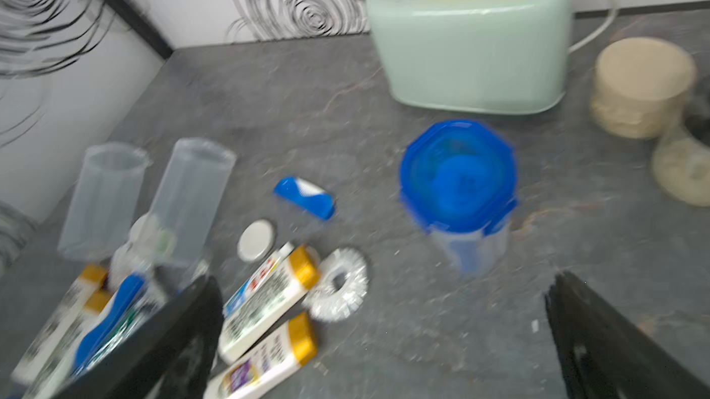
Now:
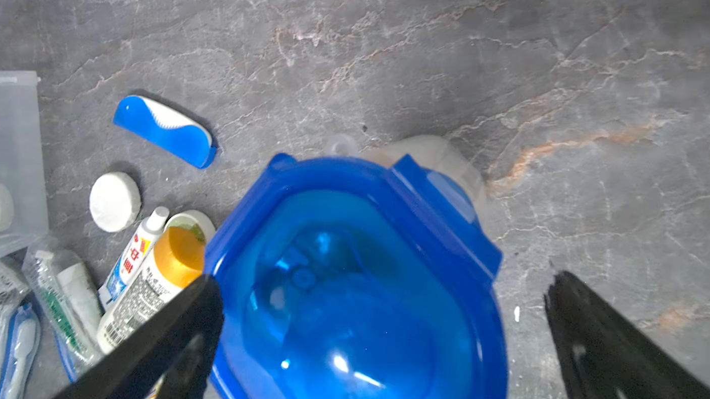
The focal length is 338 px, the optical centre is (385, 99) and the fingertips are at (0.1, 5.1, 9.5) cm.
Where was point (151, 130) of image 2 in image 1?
[296, 196]
